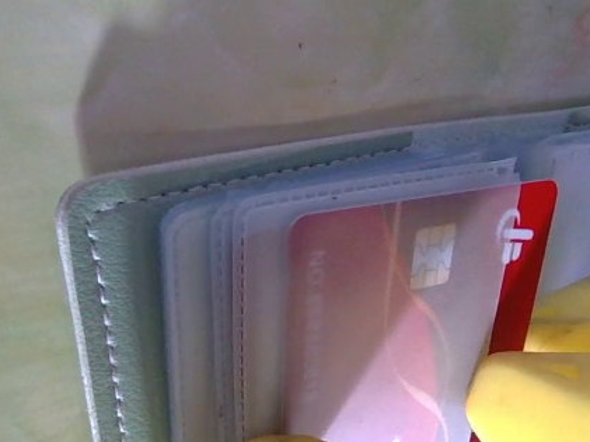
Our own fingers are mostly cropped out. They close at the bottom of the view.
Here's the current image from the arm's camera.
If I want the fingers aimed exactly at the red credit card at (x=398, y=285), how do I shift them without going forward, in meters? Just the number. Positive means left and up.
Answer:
[-0.019, 0.024]
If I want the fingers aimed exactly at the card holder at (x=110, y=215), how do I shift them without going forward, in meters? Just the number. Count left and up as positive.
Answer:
[0.022, 0.043]
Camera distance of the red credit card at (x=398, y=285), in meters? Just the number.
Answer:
0.091
